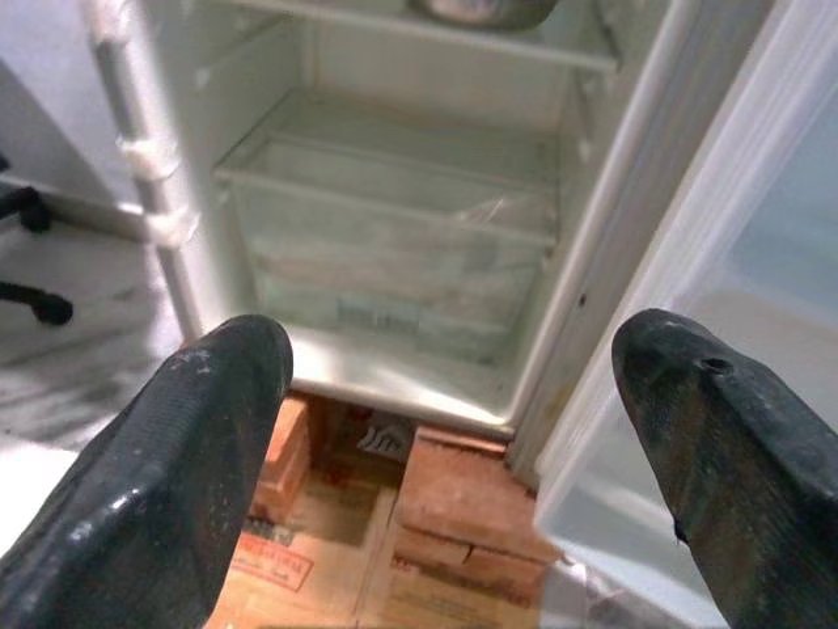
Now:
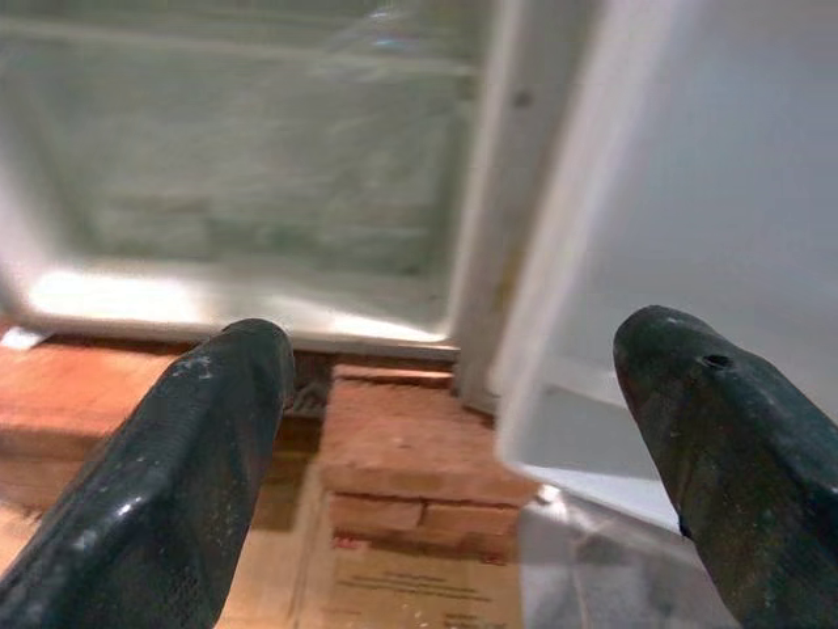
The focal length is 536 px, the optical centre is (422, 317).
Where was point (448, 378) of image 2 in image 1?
[503, 452]
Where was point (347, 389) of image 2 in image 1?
[424, 448]
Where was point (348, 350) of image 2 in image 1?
[430, 419]
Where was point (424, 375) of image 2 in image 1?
[485, 447]
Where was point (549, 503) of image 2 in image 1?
[572, 564]
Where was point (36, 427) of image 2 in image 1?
hidden
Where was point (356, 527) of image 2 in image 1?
[413, 555]
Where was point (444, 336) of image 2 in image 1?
[506, 420]
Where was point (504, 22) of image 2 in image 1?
[578, 240]
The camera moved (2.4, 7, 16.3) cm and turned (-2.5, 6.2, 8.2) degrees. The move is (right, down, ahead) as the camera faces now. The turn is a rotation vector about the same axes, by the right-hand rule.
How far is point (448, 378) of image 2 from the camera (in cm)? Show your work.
In image 1: (503, 452)
Lens distortion: small
Corrected for the turn = (503, 452) rotated by (2.5, -6.2, -8.2) degrees = (460, 417)
Disparity in y = 417 − 378 = 39 px
Pixels from centre = 417 − 317 = 100 px
Depth = (focal length × move down − pixels from centre × move ahead) / disparity = (536 × 7 − 100 × 16.3) / 39 = (3752 − 1630) / 39 = 2122 / 39 = 54.4 cm
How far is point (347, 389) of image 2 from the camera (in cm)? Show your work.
In image 1: (424, 448)
Lens distortion: small
Corrected for the turn = (424, 448) rotated by (2.5, -6.2, -8.2) degrees = (383, 426)
Disparity in y = 426 − 389 = 37 px
Pixels from centre = 426 − 317 = 109 px
Depth = (focal length × move down − pixels from centre × move ahead) / disparity = (536 × 7 − 109 × 16.3) / 37 = (3752 − 1776.7) / 37 = 1975.3 / 37 = 53.4 cm
